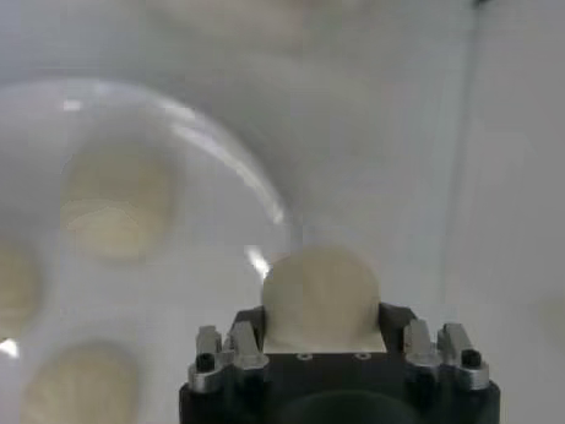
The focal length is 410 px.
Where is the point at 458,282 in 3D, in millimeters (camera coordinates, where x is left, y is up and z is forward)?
(-203, -81, 450)

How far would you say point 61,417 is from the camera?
0.312 meters

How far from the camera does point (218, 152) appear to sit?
34.2 centimetres

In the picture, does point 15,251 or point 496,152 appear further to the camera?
point 496,152

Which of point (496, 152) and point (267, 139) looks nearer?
point (267, 139)

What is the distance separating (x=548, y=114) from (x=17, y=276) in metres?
0.484

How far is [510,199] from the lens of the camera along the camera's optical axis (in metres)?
0.406

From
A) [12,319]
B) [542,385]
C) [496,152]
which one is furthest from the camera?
[496,152]

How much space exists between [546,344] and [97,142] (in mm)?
421

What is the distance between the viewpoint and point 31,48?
12.36 inches

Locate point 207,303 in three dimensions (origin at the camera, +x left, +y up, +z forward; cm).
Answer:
(6.5, -8.0, 35.6)

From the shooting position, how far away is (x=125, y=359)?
332mm

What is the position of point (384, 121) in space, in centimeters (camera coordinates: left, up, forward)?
(-11.1, 9.7, 43.4)

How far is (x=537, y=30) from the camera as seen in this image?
1.335 ft

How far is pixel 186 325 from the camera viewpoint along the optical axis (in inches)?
13.81

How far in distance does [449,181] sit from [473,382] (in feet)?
1.199

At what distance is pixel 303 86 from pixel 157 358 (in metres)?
0.282

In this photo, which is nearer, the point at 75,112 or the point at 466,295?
the point at 75,112

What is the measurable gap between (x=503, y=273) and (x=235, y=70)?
13.07 inches

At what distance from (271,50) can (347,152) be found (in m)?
0.123

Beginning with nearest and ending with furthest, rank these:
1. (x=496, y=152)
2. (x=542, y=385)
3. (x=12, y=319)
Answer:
1. (x=12, y=319)
2. (x=542, y=385)
3. (x=496, y=152)

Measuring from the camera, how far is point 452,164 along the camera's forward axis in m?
0.470

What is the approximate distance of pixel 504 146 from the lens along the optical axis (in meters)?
0.421
